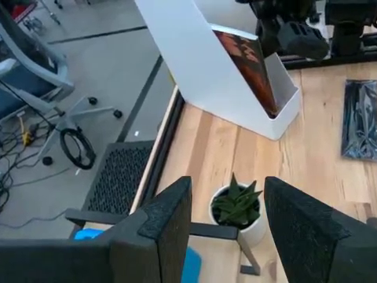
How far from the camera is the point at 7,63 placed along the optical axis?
136.0cm

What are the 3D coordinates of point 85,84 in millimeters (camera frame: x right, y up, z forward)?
(-1018, 565, 2598)

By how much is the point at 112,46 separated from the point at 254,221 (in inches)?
117.50

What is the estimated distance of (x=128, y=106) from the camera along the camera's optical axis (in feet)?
7.016

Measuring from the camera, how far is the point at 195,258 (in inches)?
9.36

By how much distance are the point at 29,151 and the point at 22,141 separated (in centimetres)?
20.7

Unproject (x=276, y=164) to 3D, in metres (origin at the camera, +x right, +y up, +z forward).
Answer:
(0.159, -0.041, 0.444)

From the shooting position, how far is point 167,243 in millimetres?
64

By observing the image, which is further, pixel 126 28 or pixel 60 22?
pixel 60 22

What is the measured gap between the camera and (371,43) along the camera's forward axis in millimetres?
510

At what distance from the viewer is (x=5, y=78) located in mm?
1452

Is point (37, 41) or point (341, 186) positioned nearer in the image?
point (341, 186)

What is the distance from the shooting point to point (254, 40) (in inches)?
13.34

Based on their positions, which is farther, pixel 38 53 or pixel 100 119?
pixel 100 119

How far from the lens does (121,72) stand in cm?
251.5

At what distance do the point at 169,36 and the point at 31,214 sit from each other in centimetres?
181.1

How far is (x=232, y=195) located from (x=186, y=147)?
0.677 feet
